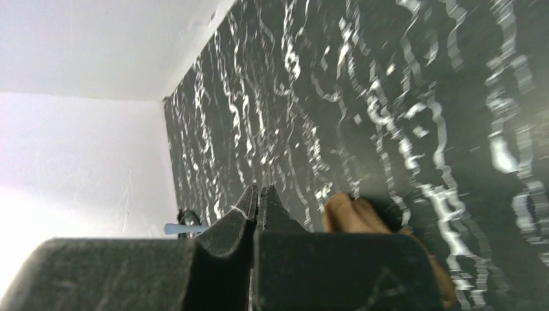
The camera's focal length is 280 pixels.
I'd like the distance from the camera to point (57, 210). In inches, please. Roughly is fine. Maybe 26 inches.
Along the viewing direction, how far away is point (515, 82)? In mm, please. I'd estimate 198 millimeters.
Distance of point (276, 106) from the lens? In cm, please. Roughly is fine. Looks like 42 centimeters.
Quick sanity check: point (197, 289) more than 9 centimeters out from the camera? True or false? false
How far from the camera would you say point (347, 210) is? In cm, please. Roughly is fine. Around 29 centimeters.
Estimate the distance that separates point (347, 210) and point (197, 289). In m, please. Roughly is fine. ~0.27 meters
